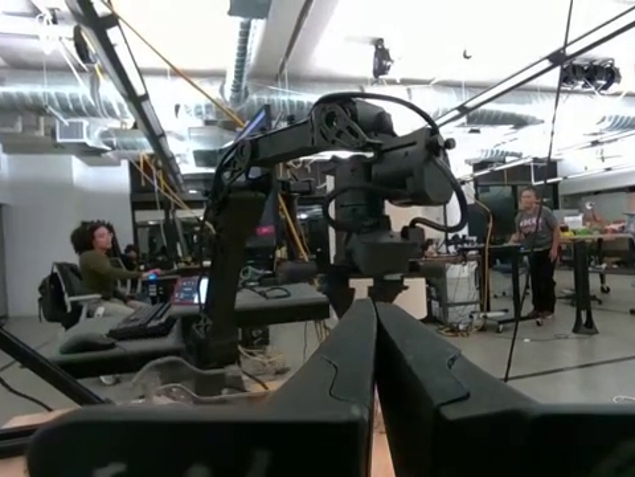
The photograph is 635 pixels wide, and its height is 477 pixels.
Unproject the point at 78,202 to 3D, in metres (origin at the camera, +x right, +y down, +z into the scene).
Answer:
(-2.684, -0.409, 4.947)

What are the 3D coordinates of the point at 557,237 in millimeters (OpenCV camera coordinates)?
(2171, -5, 3760)

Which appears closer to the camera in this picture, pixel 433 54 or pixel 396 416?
pixel 396 416

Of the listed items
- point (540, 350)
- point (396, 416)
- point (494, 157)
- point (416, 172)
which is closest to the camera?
point (396, 416)

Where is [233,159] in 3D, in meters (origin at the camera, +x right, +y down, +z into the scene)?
(-0.122, -0.115, 0.638)

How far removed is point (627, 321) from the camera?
147.45 inches

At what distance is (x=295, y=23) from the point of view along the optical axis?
3.284 meters

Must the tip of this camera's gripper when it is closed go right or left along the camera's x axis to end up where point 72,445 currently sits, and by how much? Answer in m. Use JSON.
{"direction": "left", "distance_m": 0.036}

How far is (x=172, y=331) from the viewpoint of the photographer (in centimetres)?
109.0

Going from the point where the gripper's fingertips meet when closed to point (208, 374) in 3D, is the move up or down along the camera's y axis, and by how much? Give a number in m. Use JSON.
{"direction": "down", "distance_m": 0.206}

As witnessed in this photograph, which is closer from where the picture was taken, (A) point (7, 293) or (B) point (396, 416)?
(B) point (396, 416)

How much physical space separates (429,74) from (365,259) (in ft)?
13.765

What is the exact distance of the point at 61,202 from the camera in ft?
16.178

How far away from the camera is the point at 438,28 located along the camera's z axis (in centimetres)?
346.2

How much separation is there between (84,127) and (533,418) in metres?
5.262

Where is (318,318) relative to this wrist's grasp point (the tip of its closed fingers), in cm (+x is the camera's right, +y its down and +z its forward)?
(-1.3, 19.3, 102.9)

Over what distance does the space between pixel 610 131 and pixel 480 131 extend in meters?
1.389

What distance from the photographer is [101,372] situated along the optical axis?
973 millimetres

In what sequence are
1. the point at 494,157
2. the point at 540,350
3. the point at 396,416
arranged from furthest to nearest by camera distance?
1. the point at 494,157
2. the point at 540,350
3. the point at 396,416

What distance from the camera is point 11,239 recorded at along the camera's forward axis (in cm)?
487.2

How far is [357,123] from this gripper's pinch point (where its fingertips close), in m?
0.393

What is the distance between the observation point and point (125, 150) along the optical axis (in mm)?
4804

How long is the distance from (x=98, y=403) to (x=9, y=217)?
519.5 centimetres

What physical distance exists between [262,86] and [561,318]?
360.5 centimetres

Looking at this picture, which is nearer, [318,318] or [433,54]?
[318,318]

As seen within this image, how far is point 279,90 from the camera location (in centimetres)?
410.6

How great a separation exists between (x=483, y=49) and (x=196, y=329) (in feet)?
12.965
